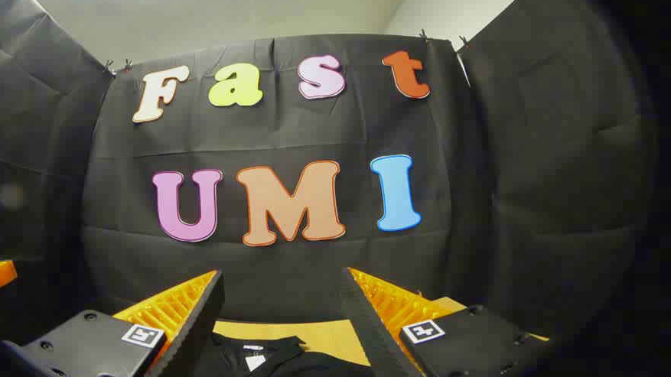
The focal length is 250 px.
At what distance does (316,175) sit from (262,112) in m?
0.342

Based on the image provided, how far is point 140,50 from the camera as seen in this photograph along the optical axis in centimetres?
168.7

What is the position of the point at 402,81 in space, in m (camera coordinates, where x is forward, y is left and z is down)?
(0.959, -0.305, -0.498)

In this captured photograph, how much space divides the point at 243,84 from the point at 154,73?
19.22 inches

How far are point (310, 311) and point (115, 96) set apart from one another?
1370 millimetres

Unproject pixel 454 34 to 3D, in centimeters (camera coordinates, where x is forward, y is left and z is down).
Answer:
(121.9, -85.7, -107.9)

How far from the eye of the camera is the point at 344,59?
957 mm

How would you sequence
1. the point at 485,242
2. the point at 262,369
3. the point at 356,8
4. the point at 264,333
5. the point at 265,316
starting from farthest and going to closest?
1. the point at 356,8
2. the point at 485,242
3. the point at 265,316
4. the point at 264,333
5. the point at 262,369

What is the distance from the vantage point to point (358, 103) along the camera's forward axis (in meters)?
0.916

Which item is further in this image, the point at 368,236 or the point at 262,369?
the point at 368,236

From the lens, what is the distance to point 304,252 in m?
0.802

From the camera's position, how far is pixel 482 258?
86.8 cm

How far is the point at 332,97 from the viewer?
2.992 feet

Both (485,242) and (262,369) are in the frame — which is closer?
(262,369)

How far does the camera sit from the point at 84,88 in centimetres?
62.8

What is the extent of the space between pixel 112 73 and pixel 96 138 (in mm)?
419

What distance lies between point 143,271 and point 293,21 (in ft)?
8.412

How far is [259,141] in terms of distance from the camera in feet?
2.777

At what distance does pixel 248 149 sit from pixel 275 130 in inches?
4.89

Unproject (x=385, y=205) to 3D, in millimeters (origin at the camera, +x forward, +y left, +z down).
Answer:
(857, -173, 64)

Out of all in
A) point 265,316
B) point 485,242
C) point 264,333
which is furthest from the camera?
point 485,242

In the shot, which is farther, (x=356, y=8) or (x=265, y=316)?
(x=356, y=8)

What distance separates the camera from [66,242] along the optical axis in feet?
1.782
